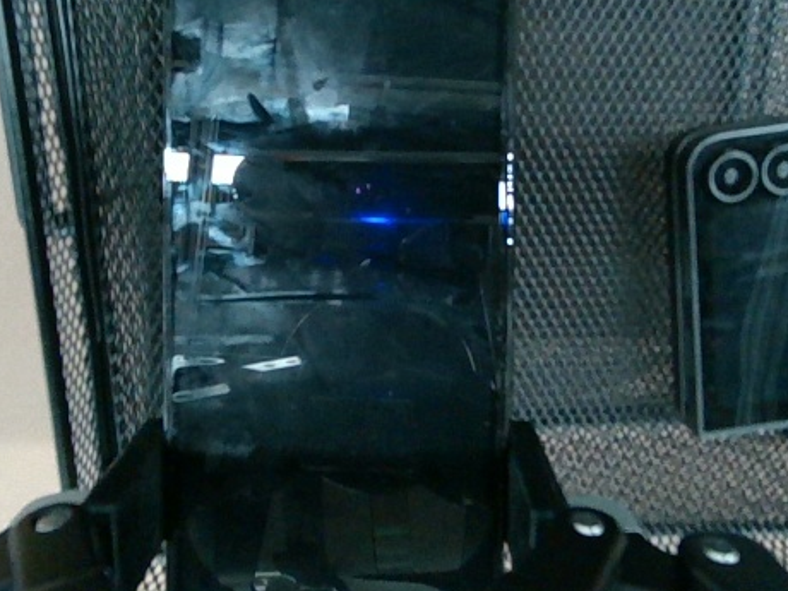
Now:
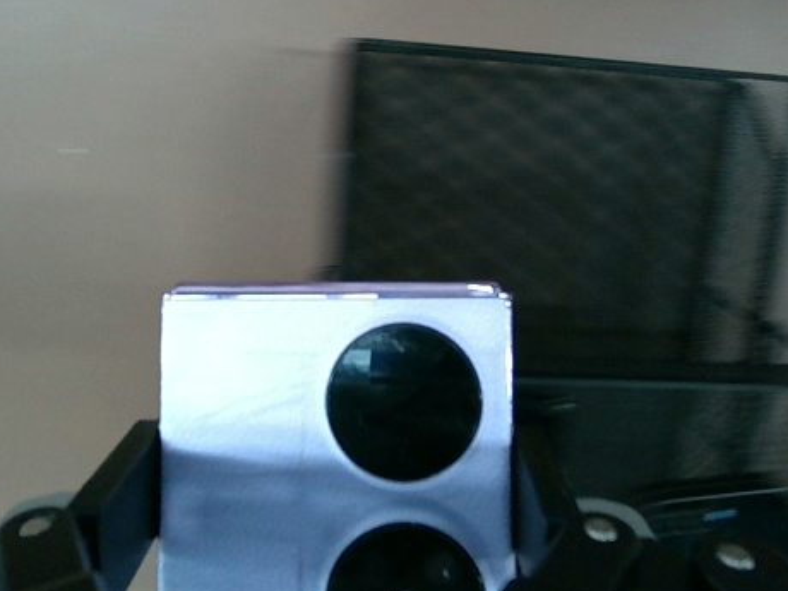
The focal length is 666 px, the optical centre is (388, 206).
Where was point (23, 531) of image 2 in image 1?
on the gripper
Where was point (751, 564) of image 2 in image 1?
on the gripper
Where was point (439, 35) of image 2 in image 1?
out of view
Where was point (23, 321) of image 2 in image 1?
out of view
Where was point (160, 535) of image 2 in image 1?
on the gripper
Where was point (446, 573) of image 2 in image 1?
moved
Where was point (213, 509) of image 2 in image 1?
moved
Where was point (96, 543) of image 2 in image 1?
on the gripper
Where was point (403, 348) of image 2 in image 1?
moved
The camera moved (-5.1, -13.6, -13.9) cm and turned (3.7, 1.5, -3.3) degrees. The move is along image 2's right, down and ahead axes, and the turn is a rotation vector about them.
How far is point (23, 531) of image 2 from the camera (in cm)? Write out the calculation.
Same point in image 1: it moves with the camera, so can't triangulate
Estimated depth ~ 10.6 cm
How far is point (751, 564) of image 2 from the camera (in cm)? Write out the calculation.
Same point in image 1: it moves with the camera, so can't triangulate
Estimated depth ~ 9.8 cm
